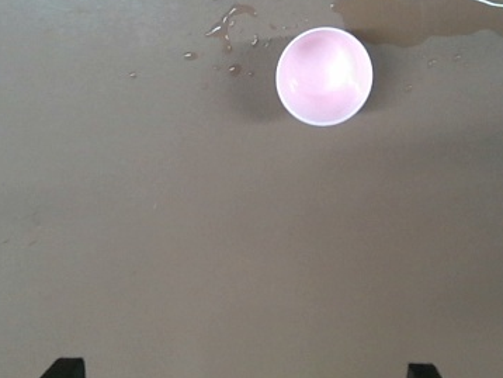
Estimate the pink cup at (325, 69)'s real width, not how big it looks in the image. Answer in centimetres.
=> 8.2 cm or so.
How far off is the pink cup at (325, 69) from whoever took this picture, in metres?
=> It's roughly 0.495 m from the lens.
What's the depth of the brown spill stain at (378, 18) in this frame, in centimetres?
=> The brown spill stain at (378, 18) sits about 49.6 cm away.
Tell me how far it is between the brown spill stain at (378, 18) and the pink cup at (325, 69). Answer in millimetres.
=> About 67 mm.
